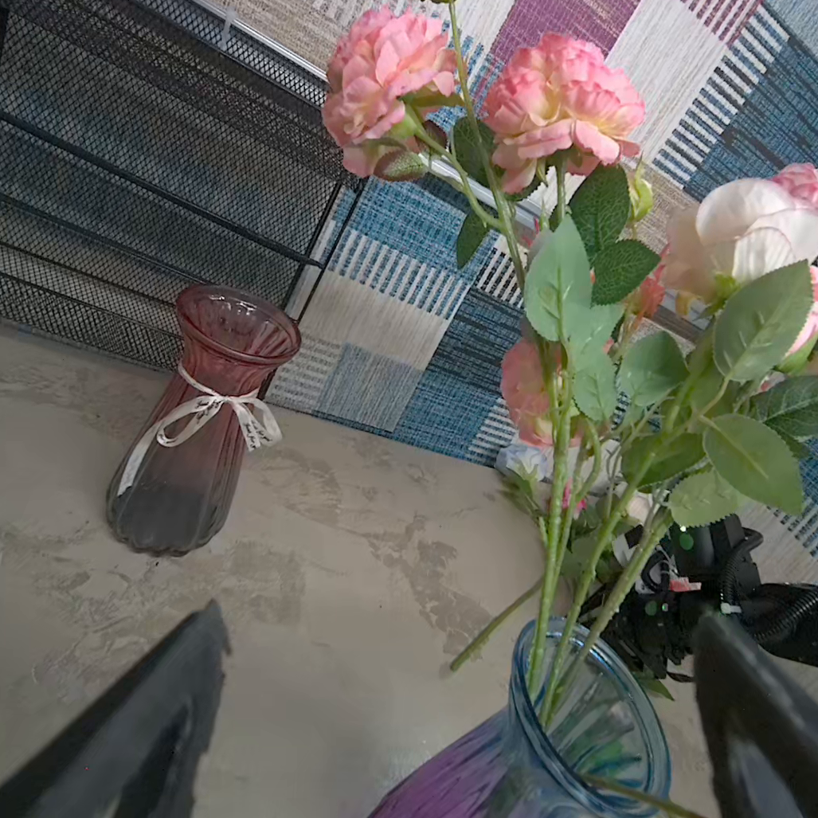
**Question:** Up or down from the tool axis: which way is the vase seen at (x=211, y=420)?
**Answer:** down

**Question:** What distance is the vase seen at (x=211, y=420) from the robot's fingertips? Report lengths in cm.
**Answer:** 39.0 cm

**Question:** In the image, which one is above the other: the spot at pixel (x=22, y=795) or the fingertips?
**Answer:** the fingertips

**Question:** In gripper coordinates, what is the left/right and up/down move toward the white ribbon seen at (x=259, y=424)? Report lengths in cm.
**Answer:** 15.9 cm to the left / 16.5 cm down

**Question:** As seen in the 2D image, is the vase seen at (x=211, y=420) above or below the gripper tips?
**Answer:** above

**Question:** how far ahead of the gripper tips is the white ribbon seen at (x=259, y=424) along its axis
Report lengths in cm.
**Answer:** 30.3 cm

